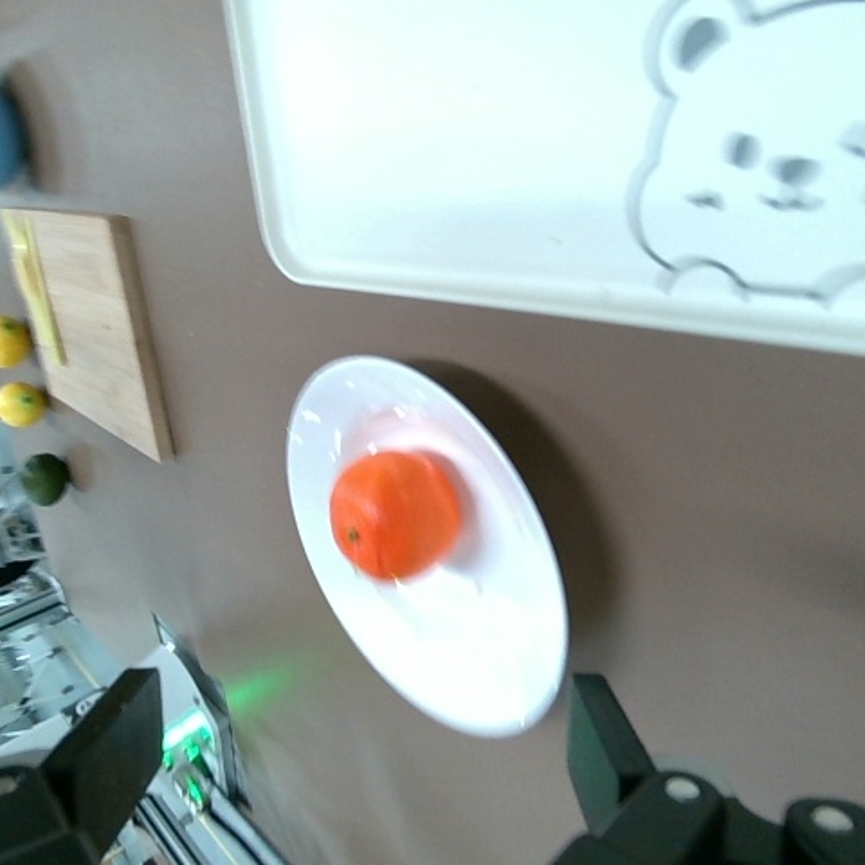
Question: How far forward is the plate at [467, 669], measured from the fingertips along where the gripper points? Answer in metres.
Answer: 0.236 m

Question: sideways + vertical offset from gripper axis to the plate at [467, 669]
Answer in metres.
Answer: right 0.043 m and down 0.106 m

